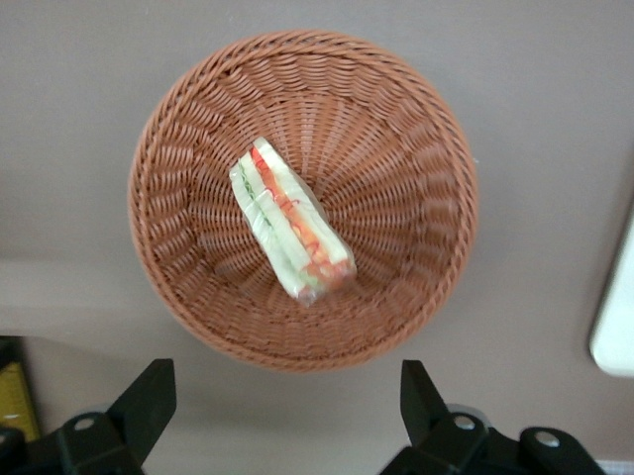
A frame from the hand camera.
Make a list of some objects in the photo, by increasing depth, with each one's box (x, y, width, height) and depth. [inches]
1. wrapped sandwich: [230, 138, 127, 167]; 10.1 in
2. brown wicker basket: [129, 31, 347, 340]; 13.8 in

